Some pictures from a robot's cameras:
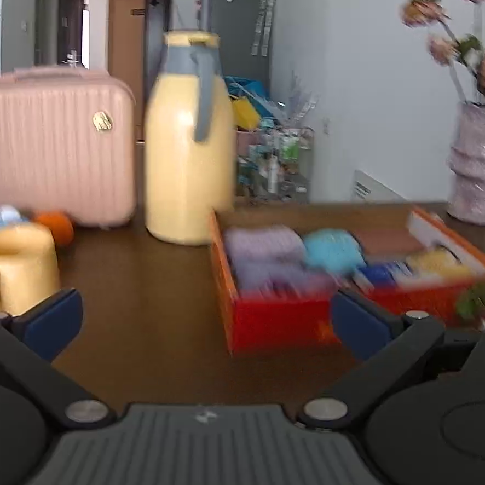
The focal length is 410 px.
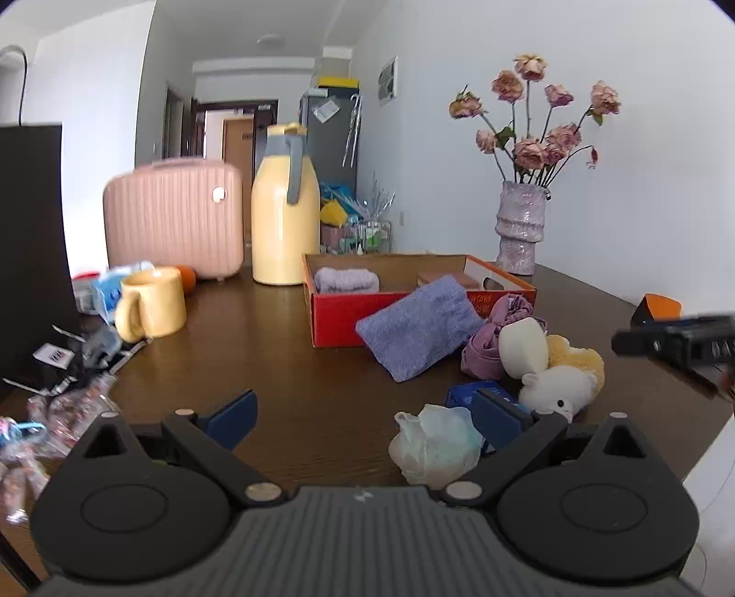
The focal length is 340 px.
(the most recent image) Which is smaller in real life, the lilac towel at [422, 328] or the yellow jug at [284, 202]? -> the lilac towel
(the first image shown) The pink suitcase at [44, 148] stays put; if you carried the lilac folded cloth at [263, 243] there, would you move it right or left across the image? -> left
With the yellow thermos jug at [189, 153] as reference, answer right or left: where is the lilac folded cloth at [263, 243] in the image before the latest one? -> right
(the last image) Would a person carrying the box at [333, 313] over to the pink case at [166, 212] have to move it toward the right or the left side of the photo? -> left
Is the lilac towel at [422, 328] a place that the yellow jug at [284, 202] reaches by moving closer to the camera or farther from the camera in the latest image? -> closer
